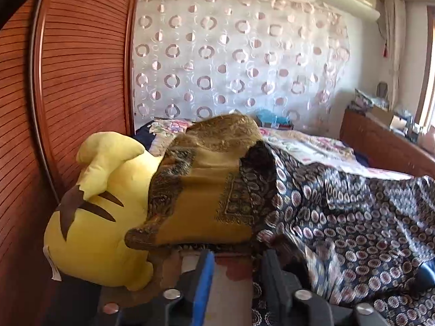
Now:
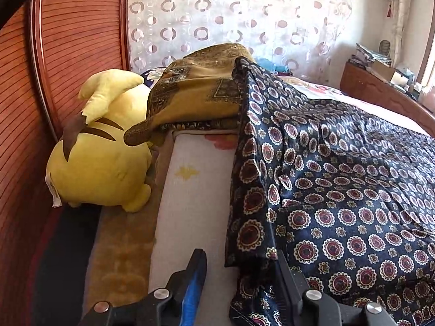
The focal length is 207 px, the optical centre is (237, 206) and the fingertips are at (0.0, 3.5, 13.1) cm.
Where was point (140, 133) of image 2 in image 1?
[143, 244]
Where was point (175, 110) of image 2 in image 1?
[180, 228]
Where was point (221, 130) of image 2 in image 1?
[233, 253]
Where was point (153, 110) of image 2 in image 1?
[155, 208]
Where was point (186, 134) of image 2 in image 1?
[194, 255]
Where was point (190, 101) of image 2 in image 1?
[197, 216]
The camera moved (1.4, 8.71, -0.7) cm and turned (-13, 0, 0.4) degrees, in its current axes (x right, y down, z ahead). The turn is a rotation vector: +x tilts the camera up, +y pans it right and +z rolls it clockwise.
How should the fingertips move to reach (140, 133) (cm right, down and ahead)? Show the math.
Same point in image 1: (143, 244)
Lens distortion: too large to triangulate
Depth by eye ≈ 23.1 cm
Right of the camera ≈ -12.3 cm
Down from the camera ≈ -9.2 cm
From the fingertips = (right, down, depth) - fingertips = (-12.3, -9.2, 23.1) - (0.0, 3.5, 13.1) = (-12.3, -12.7, 10.0) cm
Between the fingers? no
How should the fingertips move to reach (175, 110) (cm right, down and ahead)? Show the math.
Same point in image 1: (180, 228)
Lens distortion: too large to triangulate
Depth by eye ≈ 21.5 cm
Right of the camera ≈ -7.3 cm
Down from the camera ≈ -11.2 cm
From the fingertips = (right, down, depth) - fingertips = (-7.3, -11.2, 21.5) - (0.0, 3.5, 13.1) = (-7.3, -14.7, 8.4) cm
Between the fingers? no
